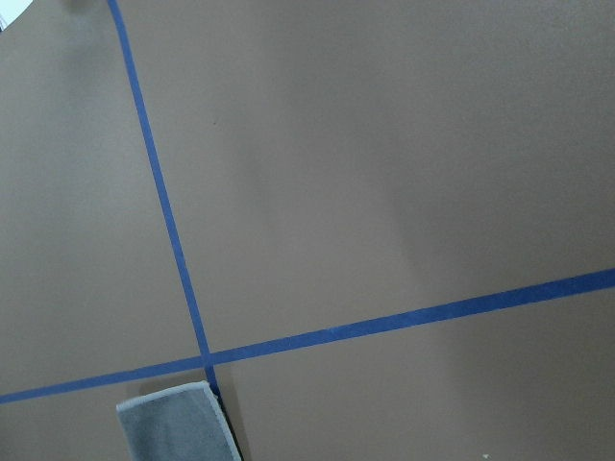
Q: Give me the range from the camera to pixel <256, 228>.
A: ~350 millimetres.
Q: Tell me which of pixel <397, 330> and pixel <204, 379> sits nearer to the lens.
A: Pixel <397, 330>.
Q: What's the z-distance of pixel <486, 262> from the camera?
A: ~273 millimetres.
Q: Does pixel <318, 163> fall at a range of less than 200 millimetres from the camera?
A: No.
Q: Not the pixel distance, the real one: how far is pixel <337, 413> from pixel <318, 163>?
A: ~183 millimetres.
Q: Please tell me the depth of pixel <85, 339> as seen from the camera.
A: ~454 millimetres.
Q: Tell me the distance between pixel <85, 339> and pixel <486, 262>.
A: ~395 millimetres.
